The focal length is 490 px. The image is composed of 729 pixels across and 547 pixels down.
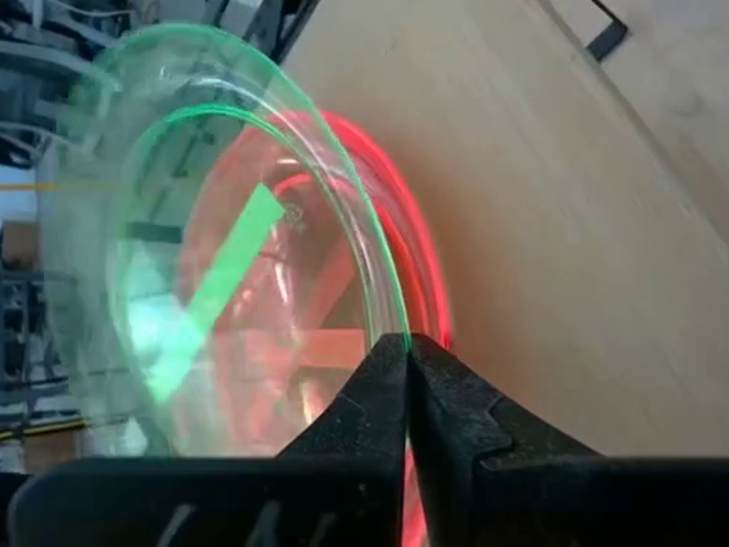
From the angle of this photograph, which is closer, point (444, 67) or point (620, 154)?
point (620, 154)

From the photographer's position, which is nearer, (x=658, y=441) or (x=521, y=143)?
(x=658, y=441)

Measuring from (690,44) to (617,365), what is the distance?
0.143m

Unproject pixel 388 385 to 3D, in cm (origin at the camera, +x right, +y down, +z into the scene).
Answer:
(0.4, 1.8, 7.9)

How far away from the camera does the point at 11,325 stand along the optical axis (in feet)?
11.914

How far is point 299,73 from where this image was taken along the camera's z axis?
0.424 metres

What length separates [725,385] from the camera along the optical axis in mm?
196

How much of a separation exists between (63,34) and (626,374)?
2.704 metres

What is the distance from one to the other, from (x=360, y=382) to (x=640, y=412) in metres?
0.192

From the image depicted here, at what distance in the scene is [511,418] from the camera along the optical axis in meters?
0.067

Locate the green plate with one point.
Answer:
(202, 260)

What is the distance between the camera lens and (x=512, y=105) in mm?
274

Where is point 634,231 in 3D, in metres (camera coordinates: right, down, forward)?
(0.123, -0.019, 0.224)

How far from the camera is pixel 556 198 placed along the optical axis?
25.3cm

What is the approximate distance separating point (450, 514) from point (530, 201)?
221 mm

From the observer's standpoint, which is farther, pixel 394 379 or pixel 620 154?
pixel 620 154

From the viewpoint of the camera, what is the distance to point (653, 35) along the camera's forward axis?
22.0cm

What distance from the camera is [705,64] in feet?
0.673
